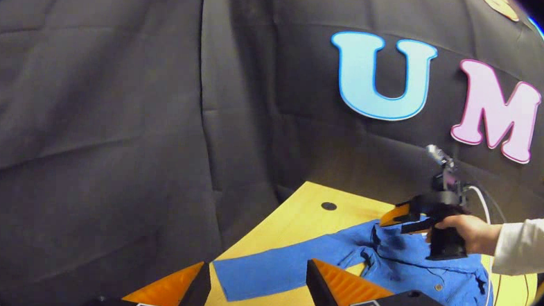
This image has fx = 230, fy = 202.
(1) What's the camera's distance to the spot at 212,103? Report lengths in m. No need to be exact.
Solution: 0.74
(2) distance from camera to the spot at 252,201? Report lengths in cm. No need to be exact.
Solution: 95
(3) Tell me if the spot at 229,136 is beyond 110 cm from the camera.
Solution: No.
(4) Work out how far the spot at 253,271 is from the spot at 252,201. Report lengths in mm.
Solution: 563
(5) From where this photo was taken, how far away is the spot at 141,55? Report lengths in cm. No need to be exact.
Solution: 52
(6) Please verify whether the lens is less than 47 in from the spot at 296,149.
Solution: Yes.
